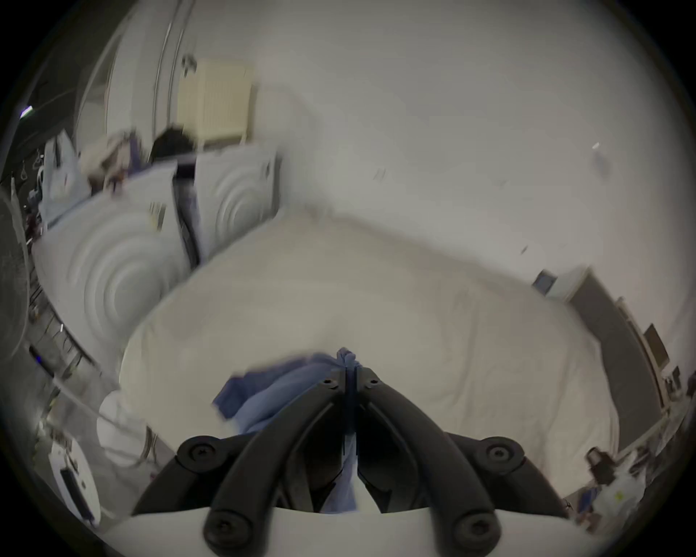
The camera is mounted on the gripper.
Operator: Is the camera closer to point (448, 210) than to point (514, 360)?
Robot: Nope.
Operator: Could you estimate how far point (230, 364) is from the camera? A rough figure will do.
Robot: The depth is 16in.
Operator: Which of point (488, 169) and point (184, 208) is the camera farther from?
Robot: Point (488, 169), it's more distant.
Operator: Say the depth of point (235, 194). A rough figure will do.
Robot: It's roughly 33in from the lens.
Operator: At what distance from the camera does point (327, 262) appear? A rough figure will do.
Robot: 32in.
